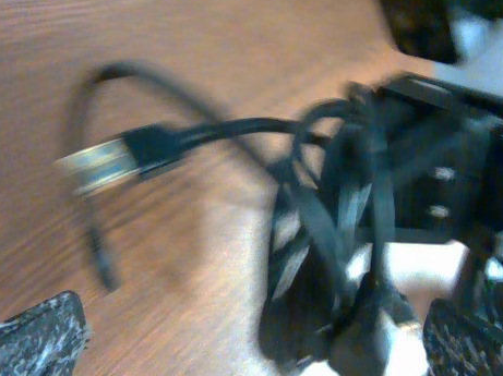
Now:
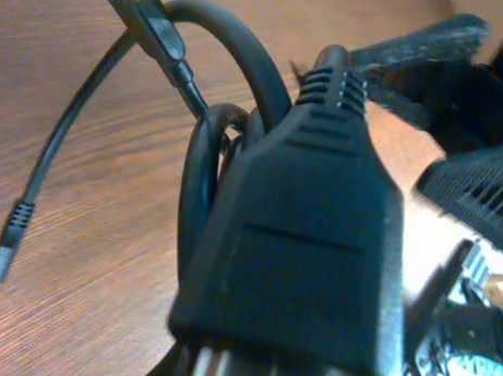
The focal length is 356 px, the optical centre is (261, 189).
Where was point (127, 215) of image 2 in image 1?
[132, 288]
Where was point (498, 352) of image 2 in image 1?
out of view
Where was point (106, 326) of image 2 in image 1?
out of view
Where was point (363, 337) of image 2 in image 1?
on the gripper
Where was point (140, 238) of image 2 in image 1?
[151, 308]
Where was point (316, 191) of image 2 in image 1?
moved
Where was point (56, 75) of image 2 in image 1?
[27, 168]
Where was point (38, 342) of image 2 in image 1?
out of view
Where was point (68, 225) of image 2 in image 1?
hidden
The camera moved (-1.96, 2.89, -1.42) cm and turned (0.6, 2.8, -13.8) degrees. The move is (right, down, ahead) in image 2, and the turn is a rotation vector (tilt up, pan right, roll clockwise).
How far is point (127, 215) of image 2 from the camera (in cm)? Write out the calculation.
Match in image 1: (132, 288)
Lens distortion: small
With the camera's turn undone = (132, 288) rotated by (-0.6, -2.8, 13.8) degrees = (91, 258)
Parallax in y = 258 - 215 = 43 px
Pixels from centre = 258 - 189 = 69 px
Depth = (focal length · move down - pixels from centre · move ahead) / parallax = (356 · 2.89 - 69 · (-1.42)) / 43 = (1028.84 - (-97.98)) / 43 = 1126.82 / 43 = 26.2 cm
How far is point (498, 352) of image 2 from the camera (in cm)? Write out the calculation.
Match in image 1: out of view, so can't triangulate
Estimated depth ≈ 40.2 cm
